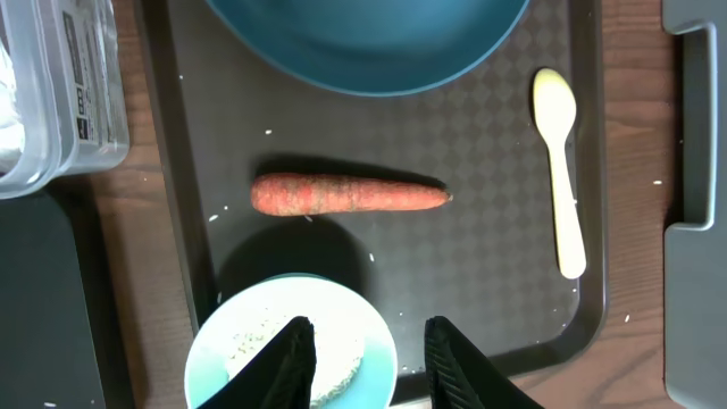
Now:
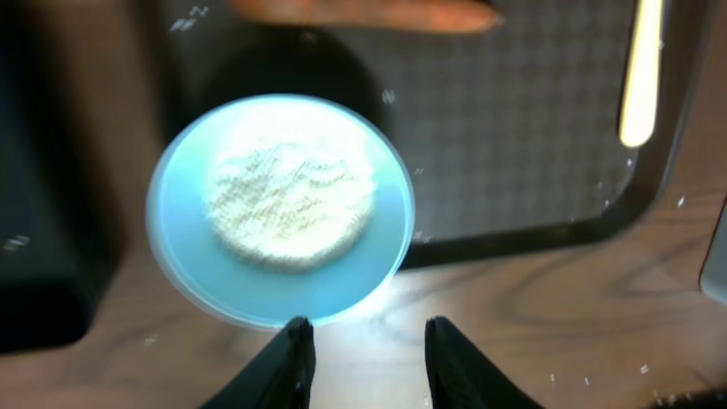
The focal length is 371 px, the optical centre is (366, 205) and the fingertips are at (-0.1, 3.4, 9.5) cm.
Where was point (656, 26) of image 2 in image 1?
[568, 190]
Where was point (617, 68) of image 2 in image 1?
[548, 220]
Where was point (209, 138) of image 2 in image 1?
[233, 315]
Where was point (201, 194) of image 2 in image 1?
[221, 360]
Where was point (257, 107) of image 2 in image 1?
[271, 287]
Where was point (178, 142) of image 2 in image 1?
[208, 323]
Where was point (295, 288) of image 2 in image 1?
out of view
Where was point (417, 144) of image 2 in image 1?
[397, 292]
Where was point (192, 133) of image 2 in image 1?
[222, 315]
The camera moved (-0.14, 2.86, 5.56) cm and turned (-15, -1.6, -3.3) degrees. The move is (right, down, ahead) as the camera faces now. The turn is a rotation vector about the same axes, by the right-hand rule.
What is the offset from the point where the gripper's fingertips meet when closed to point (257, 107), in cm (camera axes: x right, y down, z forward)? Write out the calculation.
Same point in image 1: (271, 287)
Lens distortion: small
With the camera's turn undone = (271, 287) rotated by (15, 1.6, 3.3) degrees = (282, 183)
Parallax in y = 183 − 107 = 76 px
Pixels from centre = 183 − 205 = -22 px
Depth = (focal length × move down − pixels from centre × move ahead) / parallax = (371 × 2.86 − (-22) × 5.56) / 76 = (1061.06 − (-122.32)) / 76 = 1183.38 / 76 = 15.6 cm
Right of the camera = (x − centre x) × depth / focal length = (257 − 366) × 15.6 / 371 = -4.6 cm
Down from the camera = (y − centre y) × depth / focal length = (107 − 205) × 15.6 / 371 = -4.1 cm
Offset = (right, down, depth) − fingertips = (-4.6, -4.1, 15.6) − (-0.1, 3.4, 9.5) = (-4.5, -7.5, 6.1) cm
Would closing now pinch that exact spot? no
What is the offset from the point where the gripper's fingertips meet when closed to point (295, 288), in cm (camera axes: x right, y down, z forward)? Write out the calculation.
Same point in image 1: out of view, so can't triangulate
Depth ≈ 20.7 cm
Right of the camera = (x − centre x) × depth / focal length = (295 − 366) × 20.7 / 371 = -4.0 cm
Down from the camera = (y − centre y) × depth / focal length = (288 − 205) × 20.7 / 371 = 4.6 cm
Offset = (right, down, depth) − fingertips = (-4.0, 4.6, 20.7) − (-0.1, 3.4, 9.5) = (-3.9, 1.2, 11.2) cm
Would closing now pinch that exact spot? no
